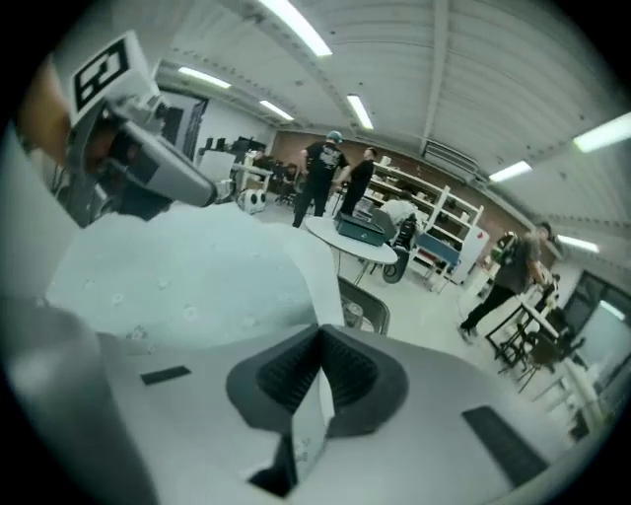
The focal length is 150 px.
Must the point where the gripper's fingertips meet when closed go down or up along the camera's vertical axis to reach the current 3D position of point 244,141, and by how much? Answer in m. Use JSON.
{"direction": "up", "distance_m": 2.144}

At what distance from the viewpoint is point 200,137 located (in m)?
3.237

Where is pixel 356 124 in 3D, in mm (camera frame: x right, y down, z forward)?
(938, -3380, 3232)

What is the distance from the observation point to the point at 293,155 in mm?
4799

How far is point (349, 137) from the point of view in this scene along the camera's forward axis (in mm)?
3872

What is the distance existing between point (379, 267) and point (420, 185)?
2714 mm

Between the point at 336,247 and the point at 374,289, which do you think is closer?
the point at 336,247

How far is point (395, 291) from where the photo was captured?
5.834 feet

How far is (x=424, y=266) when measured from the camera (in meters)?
3.260

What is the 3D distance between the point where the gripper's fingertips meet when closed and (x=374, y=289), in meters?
1.712

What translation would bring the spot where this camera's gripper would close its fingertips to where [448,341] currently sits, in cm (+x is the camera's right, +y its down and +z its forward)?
(136.4, 92.4, 104.5)

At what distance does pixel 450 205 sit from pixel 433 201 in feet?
1.471

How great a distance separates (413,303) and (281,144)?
6.357 metres

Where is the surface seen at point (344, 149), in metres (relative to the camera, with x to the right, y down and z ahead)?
(0.722, -3.164, 4.094)

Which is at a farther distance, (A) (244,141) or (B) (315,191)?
(A) (244,141)

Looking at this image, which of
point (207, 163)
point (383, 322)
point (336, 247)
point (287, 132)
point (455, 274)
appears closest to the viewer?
point (383, 322)

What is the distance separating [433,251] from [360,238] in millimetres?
2042

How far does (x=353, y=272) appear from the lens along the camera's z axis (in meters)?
1.857

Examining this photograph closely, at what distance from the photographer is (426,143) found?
2.549 metres

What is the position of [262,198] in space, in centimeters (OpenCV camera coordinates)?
(-109.2, -96.8, 258.1)

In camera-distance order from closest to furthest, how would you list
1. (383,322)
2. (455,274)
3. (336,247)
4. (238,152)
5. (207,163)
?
(383,322)
(336,247)
(207,163)
(238,152)
(455,274)

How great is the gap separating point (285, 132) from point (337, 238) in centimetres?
621.5

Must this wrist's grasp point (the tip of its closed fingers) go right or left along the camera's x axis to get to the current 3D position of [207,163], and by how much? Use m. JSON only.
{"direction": "left", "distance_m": 1.453}

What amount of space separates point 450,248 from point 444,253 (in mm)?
132

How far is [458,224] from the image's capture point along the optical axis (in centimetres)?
290.5

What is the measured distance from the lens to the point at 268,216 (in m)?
2.655

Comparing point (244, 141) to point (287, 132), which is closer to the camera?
point (244, 141)
